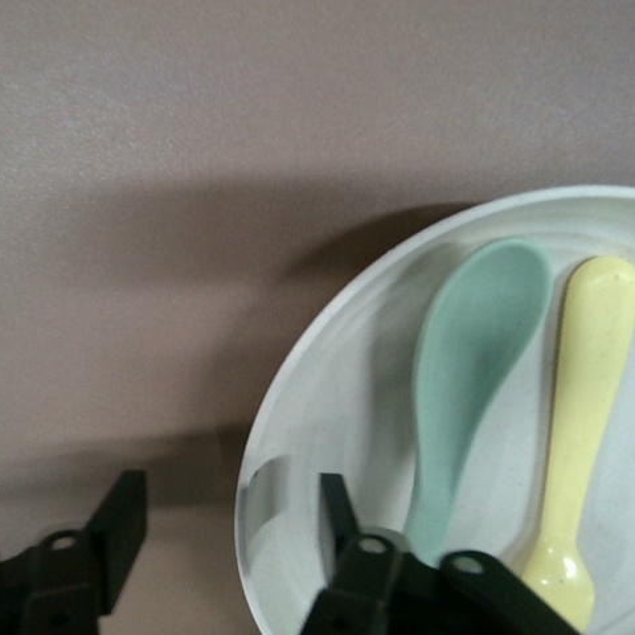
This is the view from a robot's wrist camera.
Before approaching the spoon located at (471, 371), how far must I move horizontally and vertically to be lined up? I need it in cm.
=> Right: 7.6 centimetres / up: 4.7 centimetres
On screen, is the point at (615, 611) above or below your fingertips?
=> Below
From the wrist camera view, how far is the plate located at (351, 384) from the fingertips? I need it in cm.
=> Roughly 5.8 centimetres
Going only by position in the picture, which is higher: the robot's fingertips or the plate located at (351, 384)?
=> The plate located at (351, 384)
